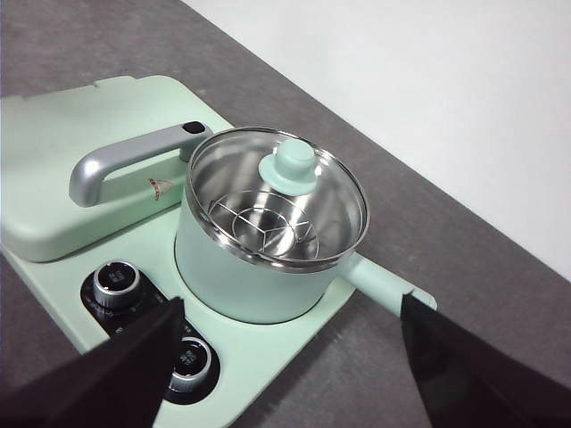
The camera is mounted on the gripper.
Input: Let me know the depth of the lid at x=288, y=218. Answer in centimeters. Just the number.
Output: 39.8
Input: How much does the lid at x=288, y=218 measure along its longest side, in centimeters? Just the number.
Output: 15.1
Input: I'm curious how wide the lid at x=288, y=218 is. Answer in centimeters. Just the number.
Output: 10.4
